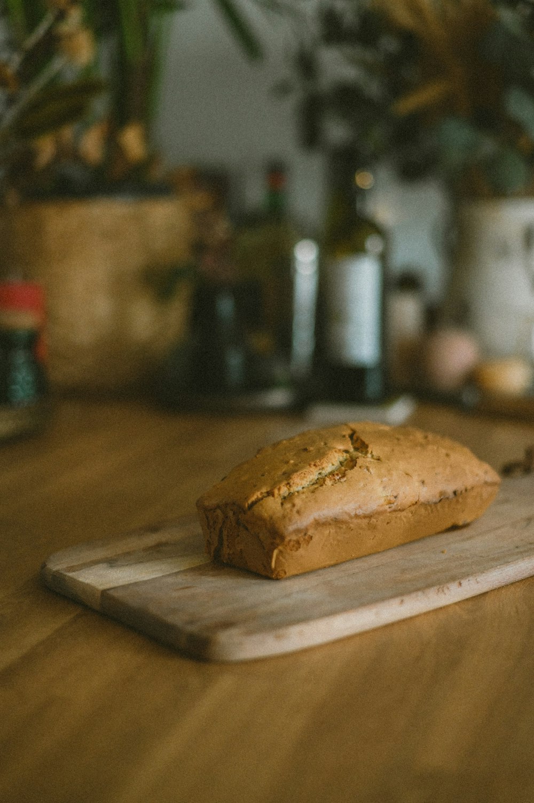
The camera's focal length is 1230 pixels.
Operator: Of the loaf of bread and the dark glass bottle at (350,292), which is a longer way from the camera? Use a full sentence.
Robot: Between the loaf of bread and the dark glass bottle at (350,292), the one lying at greater depth is the dark glass bottle.
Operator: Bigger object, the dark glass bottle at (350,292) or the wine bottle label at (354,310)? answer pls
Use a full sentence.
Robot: In the comparison of the dark glass bottle at (350,292) and the wine bottle label at (354,310), the larger is the dark glass bottle.
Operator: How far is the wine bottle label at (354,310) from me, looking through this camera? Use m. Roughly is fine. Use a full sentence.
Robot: The wine bottle label at (354,310) has a depth from the camera of 1.4 metres.
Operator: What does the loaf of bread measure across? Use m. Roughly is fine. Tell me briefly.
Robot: Measured across, the loaf of bread comes to 0.1 metres.
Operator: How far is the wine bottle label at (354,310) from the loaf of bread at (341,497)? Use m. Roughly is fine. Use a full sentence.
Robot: The distance from the wine bottle label at (354,310) to the loaf of bread at (341,497) is 0.5 metres.
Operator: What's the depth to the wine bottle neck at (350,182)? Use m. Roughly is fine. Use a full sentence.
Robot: The picture puts the wine bottle neck at (350,182) at a depth of 1.4 metres.
